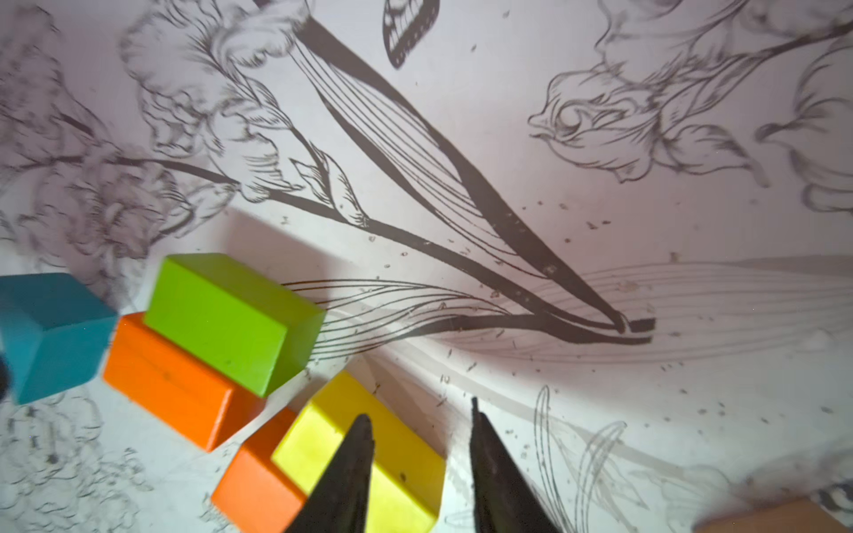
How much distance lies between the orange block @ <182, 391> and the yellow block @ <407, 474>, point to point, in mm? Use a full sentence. The vector from the orange block @ <182, 391> to the yellow block @ <407, 474> has a length of 95 millimeters.
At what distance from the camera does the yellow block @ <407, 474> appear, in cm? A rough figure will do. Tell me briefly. The yellow block @ <407, 474> is at a depth of 11 centimeters.
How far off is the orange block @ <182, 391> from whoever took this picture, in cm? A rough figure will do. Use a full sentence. The distance from the camera to the orange block @ <182, 391> is 12 centimeters.
